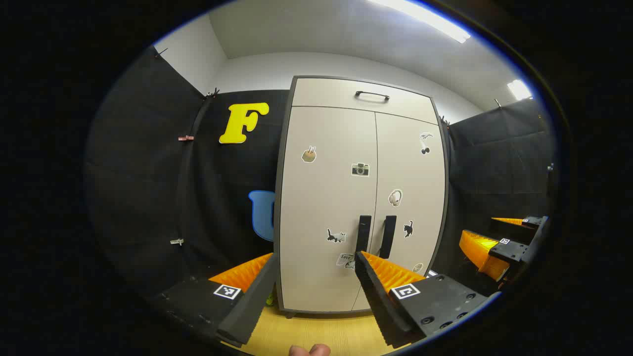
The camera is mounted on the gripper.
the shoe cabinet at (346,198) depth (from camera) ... 41.1 cm.
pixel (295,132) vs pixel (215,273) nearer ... Pixel (295,132).
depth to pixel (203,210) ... 75.9 cm.
